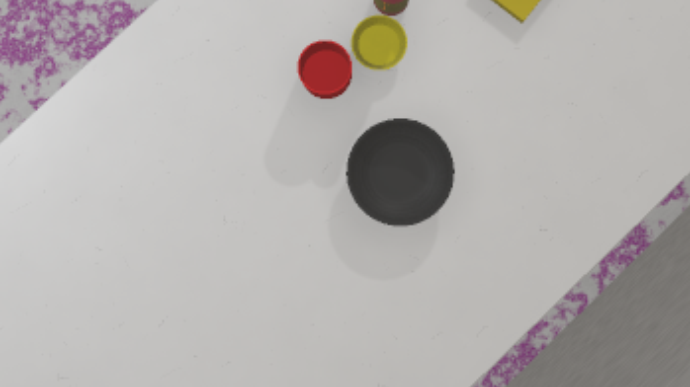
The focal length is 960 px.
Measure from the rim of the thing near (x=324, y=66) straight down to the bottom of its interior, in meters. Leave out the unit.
0.050

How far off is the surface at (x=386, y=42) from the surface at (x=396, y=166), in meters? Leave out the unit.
0.147

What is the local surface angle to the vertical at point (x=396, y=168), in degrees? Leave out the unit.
90

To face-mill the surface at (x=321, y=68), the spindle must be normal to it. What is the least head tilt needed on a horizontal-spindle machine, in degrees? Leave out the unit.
89

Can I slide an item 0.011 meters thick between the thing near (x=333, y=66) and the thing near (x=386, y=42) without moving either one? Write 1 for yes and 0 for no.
0

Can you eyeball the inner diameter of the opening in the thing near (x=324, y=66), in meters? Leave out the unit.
0.058

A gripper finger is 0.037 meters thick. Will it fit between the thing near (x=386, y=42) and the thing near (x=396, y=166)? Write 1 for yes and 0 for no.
1

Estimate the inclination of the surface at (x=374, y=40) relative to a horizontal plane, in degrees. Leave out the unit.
1

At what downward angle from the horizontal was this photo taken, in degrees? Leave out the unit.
88

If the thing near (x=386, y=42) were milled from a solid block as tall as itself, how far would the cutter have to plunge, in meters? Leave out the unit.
0.015

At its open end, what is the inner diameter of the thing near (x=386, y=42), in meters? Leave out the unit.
0.062

